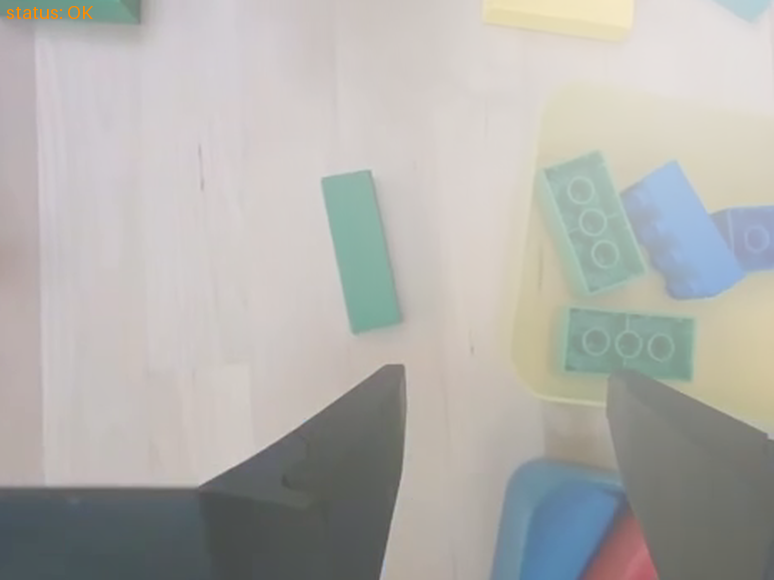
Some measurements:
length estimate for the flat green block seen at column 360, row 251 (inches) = 2.9
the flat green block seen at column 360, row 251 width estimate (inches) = 1.0
